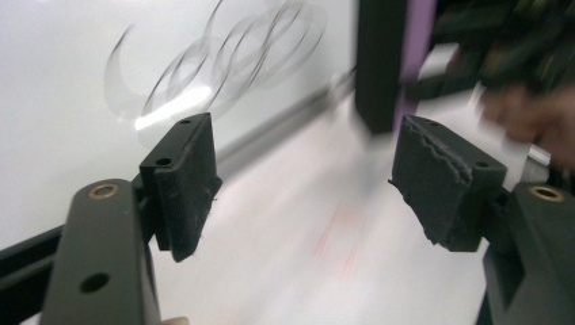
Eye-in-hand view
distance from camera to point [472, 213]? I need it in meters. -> ~0.078m.
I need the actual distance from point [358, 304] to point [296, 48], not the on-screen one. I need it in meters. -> ~0.205m.
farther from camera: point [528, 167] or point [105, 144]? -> Point [528, 167].
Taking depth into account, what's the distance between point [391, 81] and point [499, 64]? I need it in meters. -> ~0.061m.
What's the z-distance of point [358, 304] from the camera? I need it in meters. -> ~0.188m.
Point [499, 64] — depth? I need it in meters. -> ~0.169m.
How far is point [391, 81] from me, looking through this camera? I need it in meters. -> ~0.176m.
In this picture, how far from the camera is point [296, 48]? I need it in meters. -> ~0.254m.
